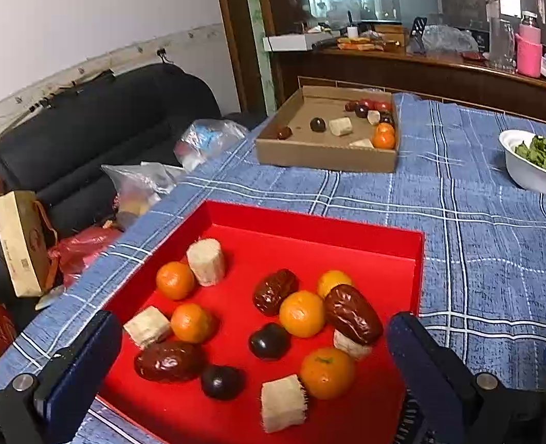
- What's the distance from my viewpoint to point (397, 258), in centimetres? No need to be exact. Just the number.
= 28
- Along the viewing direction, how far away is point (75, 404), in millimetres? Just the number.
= 63
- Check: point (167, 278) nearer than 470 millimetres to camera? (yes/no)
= Yes
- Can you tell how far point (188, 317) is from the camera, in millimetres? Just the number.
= 222
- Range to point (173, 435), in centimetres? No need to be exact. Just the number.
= 17
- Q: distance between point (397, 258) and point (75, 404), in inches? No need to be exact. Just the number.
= 11
